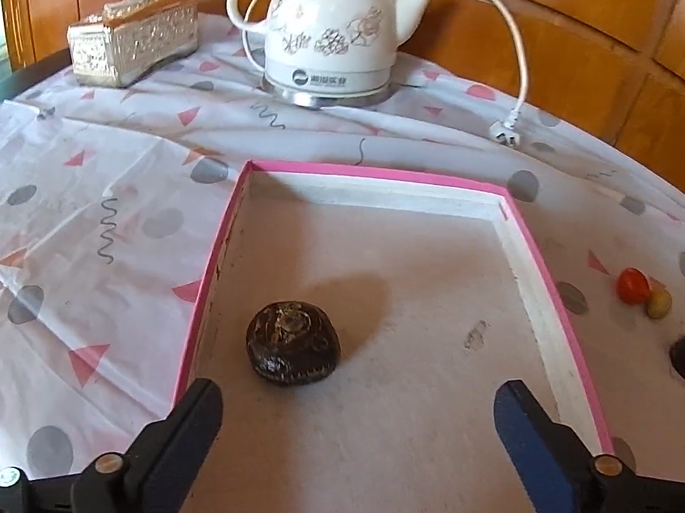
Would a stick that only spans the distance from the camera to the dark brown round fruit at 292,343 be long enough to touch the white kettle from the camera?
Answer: no
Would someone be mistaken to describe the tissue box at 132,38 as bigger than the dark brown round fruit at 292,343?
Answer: no
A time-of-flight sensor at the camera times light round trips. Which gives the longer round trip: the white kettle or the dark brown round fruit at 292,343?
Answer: the white kettle
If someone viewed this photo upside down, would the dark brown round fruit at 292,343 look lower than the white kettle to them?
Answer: no
